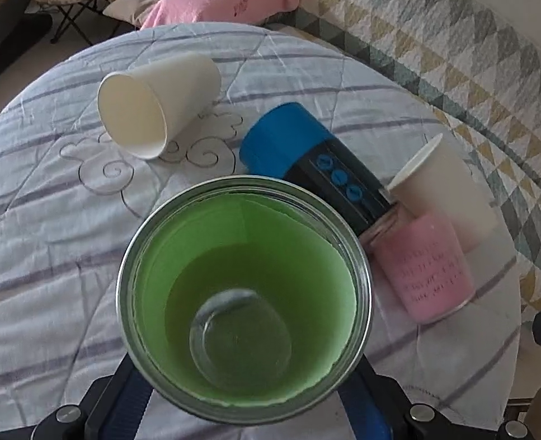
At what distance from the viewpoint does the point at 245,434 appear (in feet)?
0.562

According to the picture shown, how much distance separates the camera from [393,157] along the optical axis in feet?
1.079

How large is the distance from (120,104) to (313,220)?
7.67 inches

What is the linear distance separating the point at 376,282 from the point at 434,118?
277mm

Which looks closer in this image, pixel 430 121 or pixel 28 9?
pixel 430 121

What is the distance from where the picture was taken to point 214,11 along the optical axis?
784 millimetres

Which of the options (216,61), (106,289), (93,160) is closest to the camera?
(106,289)

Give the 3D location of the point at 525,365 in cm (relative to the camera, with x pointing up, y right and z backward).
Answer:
(-56.9, 110.5, -107.1)

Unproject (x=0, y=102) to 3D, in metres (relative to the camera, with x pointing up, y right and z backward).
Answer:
(0.574, -1.189, -1.134)

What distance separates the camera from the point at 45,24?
1.399m

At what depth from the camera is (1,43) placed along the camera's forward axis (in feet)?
3.671

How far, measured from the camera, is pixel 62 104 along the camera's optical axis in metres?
0.268

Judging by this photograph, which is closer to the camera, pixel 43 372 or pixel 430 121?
pixel 43 372

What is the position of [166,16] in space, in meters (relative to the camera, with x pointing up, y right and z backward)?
(0.536, -0.254, -0.754)

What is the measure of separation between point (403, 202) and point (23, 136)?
13.07 inches

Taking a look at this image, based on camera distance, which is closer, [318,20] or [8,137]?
[8,137]

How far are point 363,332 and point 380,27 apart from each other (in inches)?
49.74

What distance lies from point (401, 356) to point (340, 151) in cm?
15.0

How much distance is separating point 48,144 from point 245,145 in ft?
0.551

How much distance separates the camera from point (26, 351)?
160 mm

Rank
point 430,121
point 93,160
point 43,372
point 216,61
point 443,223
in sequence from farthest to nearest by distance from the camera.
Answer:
point 430,121
point 216,61
point 93,160
point 443,223
point 43,372

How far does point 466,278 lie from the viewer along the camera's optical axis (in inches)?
8.28

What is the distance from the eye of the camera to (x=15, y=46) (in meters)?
1.239
